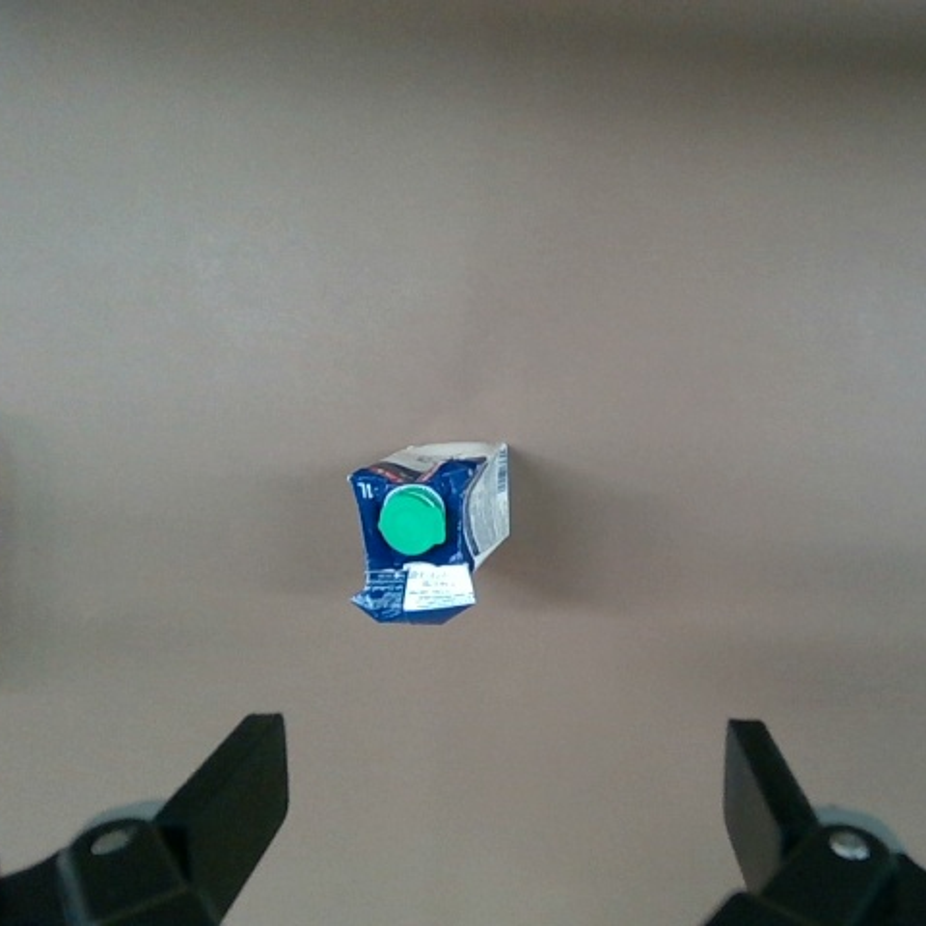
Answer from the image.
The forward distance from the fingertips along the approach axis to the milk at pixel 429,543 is 20.6 centimetres.
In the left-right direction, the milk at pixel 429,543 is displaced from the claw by 5.3 centimetres left.
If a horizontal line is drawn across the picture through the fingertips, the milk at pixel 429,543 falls above it.
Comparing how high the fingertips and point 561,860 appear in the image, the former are higher.
